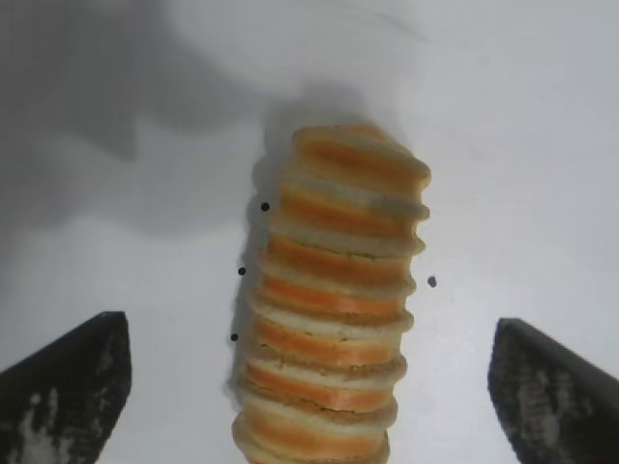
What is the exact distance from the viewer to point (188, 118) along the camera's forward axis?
18.0 centimetres

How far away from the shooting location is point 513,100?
0.183 m

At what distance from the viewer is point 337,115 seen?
0.598 feet

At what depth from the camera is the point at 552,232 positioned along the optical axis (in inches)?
7.41

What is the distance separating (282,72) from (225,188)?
47 mm

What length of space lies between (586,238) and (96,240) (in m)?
0.183

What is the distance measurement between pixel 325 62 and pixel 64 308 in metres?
0.133

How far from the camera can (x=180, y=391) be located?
190 mm

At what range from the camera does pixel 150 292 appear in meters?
0.186

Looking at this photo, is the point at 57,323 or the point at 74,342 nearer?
the point at 74,342

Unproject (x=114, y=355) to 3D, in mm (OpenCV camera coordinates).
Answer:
(-44, 30, 111)

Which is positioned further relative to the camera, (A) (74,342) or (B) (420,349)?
(B) (420,349)

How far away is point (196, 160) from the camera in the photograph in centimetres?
18.1

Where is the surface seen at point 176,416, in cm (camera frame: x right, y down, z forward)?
(-5.2, 7.5, 19.1)

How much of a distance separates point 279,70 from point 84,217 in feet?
0.293

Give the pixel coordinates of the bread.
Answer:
(334, 301)

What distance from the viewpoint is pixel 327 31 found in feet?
0.591
